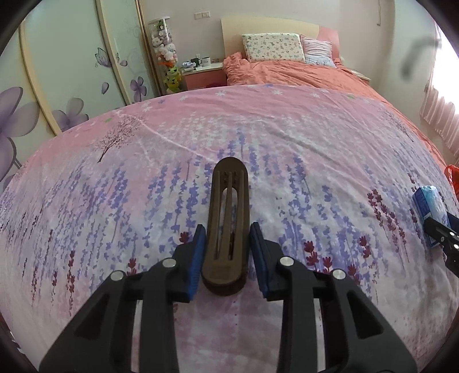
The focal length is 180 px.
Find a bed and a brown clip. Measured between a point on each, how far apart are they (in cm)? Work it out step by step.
Bed: at (315, 129), depth ~ 20.8 cm
Brown clip: at (228, 227), depth ~ 11.8 cm
Gap in the image plane ~ 15.8 cm
Depth gap = 20.8 - 11.8 = 9.0 cm
Straight-line distance = sqrt(gap in the image plane**2 + depth gap**2) = sqrt(15.8**2 + 9.0**2) = 18.2 cm
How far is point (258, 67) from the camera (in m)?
1.256
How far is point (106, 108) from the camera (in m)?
0.944
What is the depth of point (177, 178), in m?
0.173
